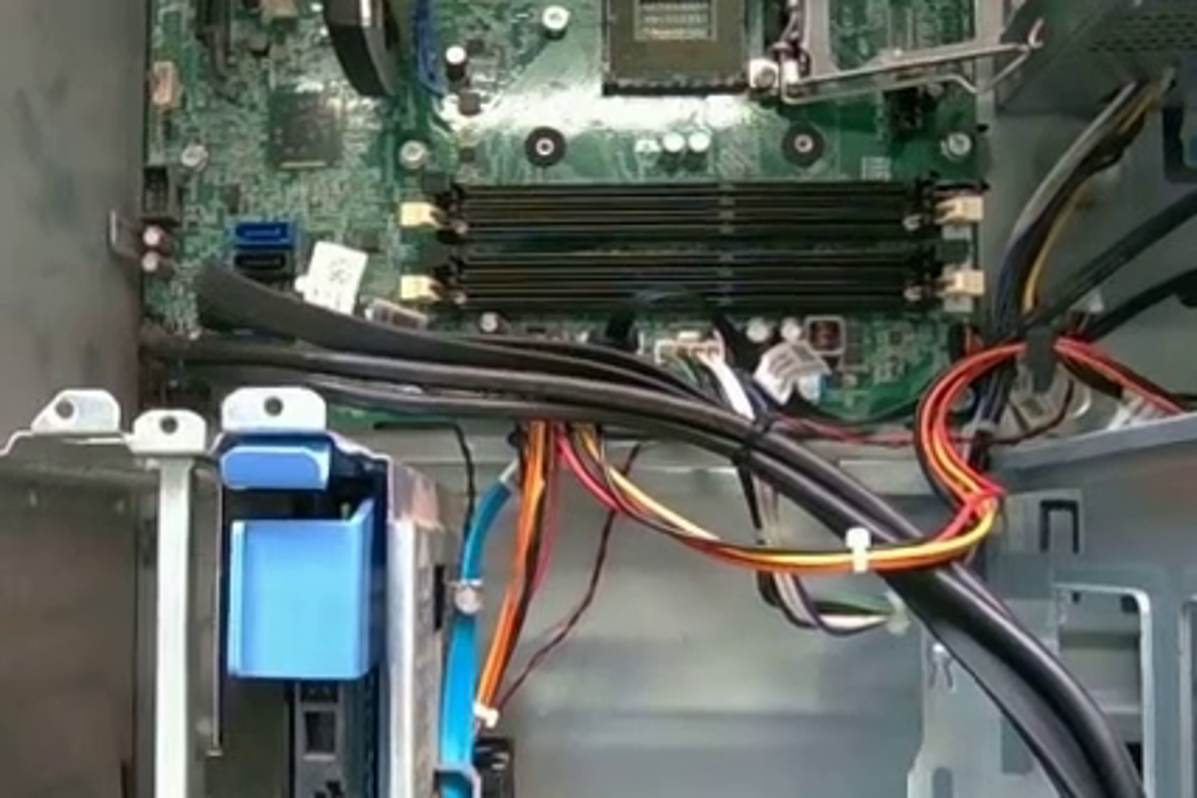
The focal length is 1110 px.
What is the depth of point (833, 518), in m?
0.247
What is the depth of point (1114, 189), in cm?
32.1
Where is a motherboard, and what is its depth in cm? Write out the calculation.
Position in the image: (633, 80)
Edges: (150, 89), (976, 118)
Apparent size = √((976 − 150)² + (118 − 89)²) = 827 px
Real size ≈ 24.2 cm
Depth = focal length × real size ÷ apparent size = 1110 × 24.2 ÷ 827 = 32.5 cm
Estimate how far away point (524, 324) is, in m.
0.323
